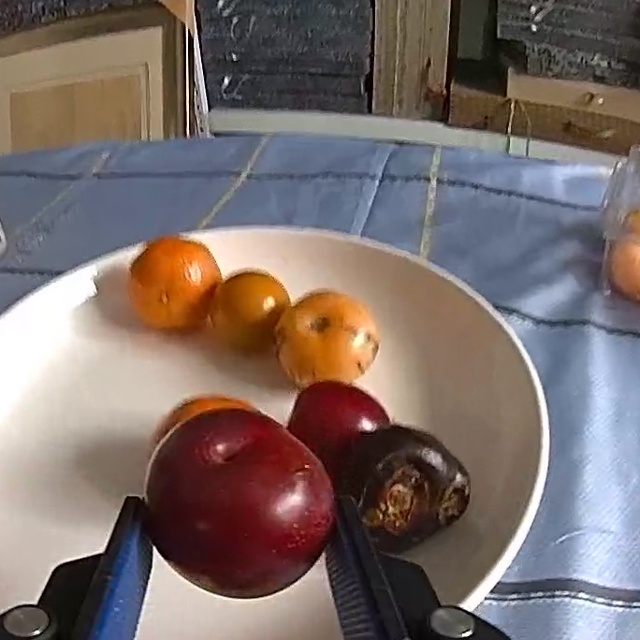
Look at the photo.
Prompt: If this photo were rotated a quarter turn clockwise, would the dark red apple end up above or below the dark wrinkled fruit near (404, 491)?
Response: above

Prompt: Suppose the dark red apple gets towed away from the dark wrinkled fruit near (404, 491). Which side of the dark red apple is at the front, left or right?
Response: left

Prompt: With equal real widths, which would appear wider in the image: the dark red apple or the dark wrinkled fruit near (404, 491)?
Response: the dark red apple

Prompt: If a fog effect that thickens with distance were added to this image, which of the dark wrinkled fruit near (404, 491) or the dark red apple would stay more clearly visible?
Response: the dark red apple

